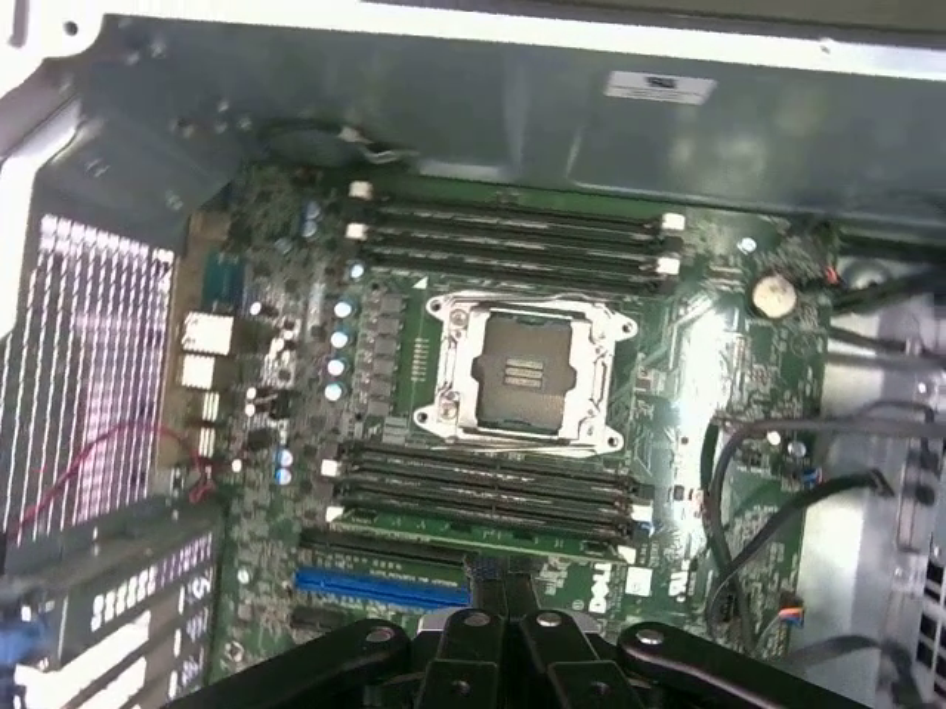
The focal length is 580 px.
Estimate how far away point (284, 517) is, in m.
0.297
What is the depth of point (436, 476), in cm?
28.7
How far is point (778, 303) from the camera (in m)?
0.274
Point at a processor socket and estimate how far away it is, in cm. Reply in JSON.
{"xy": [523, 370], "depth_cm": 28.6}
